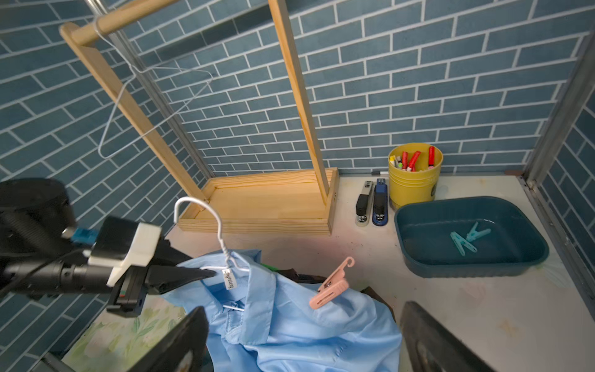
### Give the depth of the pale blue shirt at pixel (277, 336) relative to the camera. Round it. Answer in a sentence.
The estimated depth of the pale blue shirt at pixel (277, 336) from the camera is 29cm.

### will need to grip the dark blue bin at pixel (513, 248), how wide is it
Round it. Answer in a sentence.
The true width of the dark blue bin at pixel (513, 248) is 17cm.

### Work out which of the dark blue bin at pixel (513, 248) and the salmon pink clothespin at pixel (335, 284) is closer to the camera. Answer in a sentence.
Between the dark blue bin at pixel (513, 248) and the salmon pink clothespin at pixel (335, 284), the lens is nearest to the salmon pink clothespin.

